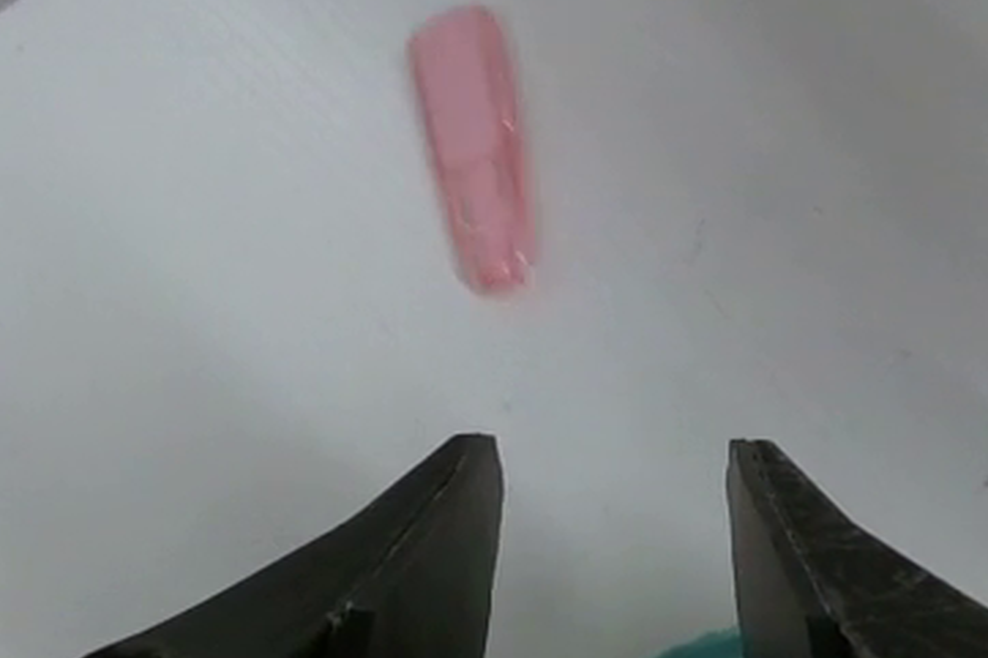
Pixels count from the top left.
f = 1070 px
Sideways, where's the pink patterned stub at (465, 80) compared to the fingertips?
[A] 4.8 centimeters to the left
[B] 4.8 centimeters to the right
=> A
How far should I advance the hand so its fingertips are level with the pink patterned stub at (465, 80)?
[A] 17.7 centimeters
[B] 35.6 centimeters
=> A
